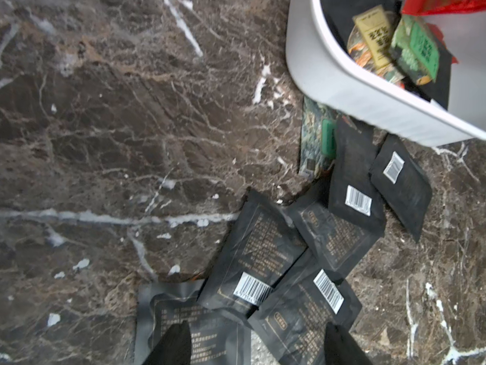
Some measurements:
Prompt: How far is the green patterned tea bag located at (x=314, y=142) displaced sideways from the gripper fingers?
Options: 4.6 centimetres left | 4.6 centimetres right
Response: 4.6 centimetres right

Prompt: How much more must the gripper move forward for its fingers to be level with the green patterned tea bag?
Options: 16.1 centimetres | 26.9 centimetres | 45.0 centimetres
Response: 16.1 centimetres

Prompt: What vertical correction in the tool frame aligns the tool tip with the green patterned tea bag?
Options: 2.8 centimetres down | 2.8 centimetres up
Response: 2.8 centimetres up

